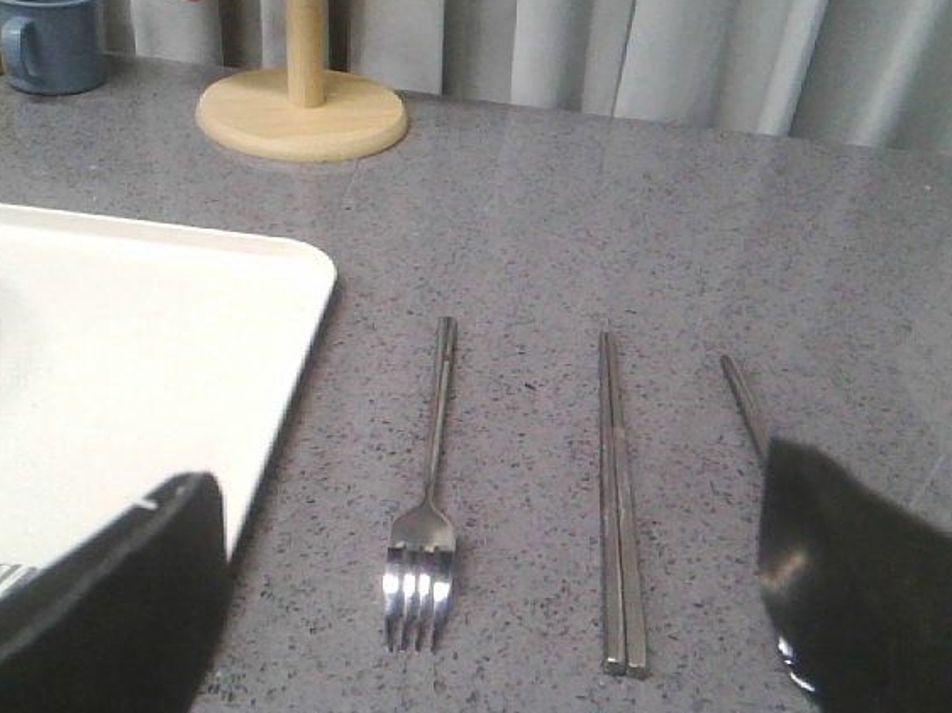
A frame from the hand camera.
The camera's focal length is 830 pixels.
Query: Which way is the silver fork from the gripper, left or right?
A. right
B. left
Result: B
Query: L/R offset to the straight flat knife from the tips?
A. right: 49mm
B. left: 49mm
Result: A
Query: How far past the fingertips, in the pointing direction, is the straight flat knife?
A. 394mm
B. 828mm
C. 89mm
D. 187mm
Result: D
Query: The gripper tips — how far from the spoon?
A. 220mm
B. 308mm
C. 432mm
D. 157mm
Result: B
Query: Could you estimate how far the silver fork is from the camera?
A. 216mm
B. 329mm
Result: B
